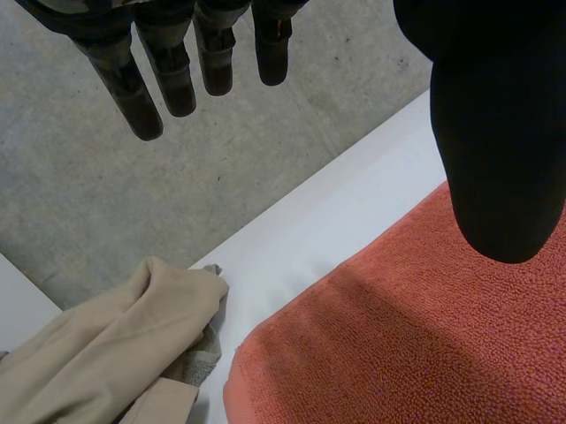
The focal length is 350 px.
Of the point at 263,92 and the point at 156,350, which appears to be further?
the point at 263,92

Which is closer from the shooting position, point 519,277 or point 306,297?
point 519,277

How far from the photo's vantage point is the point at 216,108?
24.02 inches

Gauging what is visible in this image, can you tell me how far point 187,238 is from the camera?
0.640 meters

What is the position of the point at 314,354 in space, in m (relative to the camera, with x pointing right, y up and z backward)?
(0.021, -0.096, -0.238)

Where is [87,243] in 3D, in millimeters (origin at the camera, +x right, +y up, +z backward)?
(-343, -50, -601)

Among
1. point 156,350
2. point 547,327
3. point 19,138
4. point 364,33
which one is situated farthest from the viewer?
point 364,33

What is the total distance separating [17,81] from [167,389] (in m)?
0.550

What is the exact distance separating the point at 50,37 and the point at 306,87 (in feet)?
1.374

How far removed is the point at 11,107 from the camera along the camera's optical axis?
1.763 ft

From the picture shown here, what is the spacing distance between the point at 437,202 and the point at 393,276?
93 millimetres

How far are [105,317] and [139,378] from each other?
0.295ft

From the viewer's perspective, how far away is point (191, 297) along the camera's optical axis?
361 mm

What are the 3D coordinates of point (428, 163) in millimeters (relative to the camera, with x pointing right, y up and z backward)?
(163, 58, -389)

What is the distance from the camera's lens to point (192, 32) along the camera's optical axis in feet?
1.893

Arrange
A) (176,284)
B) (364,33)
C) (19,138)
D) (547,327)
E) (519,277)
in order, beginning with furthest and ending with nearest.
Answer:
(364,33) > (19,138) > (176,284) > (519,277) > (547,327)

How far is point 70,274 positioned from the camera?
60.4 cm

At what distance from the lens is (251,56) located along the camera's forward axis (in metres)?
0.607

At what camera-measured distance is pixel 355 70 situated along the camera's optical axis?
657 millimetres

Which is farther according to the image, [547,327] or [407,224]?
[407,224]

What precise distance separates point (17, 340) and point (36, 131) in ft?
1.046

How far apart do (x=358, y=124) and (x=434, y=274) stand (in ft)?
1.624

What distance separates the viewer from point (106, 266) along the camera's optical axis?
0.615m
